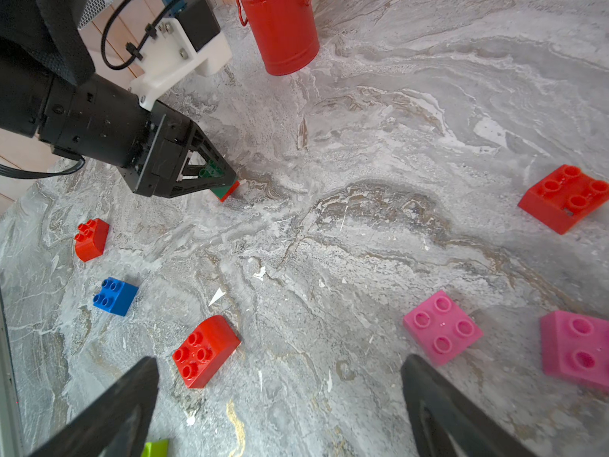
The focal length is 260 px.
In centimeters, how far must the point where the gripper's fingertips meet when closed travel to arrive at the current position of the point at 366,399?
11.7

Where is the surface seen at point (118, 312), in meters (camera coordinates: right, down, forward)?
(-0.206, 0.086, 0.265)

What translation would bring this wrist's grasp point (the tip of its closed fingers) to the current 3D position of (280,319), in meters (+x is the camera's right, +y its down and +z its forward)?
(-0.014, 0.025, 0.129)

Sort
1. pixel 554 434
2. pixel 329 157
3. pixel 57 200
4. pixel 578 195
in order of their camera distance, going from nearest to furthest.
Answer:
pixel 554 434
pixel 578 195
pixel 329 157
pixel 57 200

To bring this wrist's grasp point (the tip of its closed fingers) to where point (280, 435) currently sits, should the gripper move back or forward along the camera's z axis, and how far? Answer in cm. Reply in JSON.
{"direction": "forward", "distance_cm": 9.0}

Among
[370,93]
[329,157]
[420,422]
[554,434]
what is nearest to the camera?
[420,422]

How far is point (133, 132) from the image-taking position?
7.24 inches

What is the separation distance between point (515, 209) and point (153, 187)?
287mm

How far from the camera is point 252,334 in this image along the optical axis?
225mm

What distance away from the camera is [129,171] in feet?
0.65

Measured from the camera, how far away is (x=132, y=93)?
18.1 centimetres

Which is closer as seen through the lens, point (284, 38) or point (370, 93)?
point (370, 93)

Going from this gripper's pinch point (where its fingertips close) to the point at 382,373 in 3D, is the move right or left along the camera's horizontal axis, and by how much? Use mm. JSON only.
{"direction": "right", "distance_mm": 62}

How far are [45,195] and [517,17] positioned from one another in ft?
2.59

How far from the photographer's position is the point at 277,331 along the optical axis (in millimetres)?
220

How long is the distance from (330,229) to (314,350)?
0.335 feet

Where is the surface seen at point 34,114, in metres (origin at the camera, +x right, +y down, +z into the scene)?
(-0.171, -0.067, 0.145)

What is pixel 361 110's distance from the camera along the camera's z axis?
31.5 centimetres

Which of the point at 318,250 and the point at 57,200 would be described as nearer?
the point at 318,250

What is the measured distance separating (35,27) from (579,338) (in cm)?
33.8

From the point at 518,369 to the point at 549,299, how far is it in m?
0.05

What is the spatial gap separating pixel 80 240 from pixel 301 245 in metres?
0.31

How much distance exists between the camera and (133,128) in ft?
0.60

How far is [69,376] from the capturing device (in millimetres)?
255

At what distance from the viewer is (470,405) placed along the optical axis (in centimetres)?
7.3

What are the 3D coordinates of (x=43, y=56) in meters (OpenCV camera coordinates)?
(-0.151, -0.093, 0.133)

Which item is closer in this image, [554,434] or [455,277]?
[554,434]
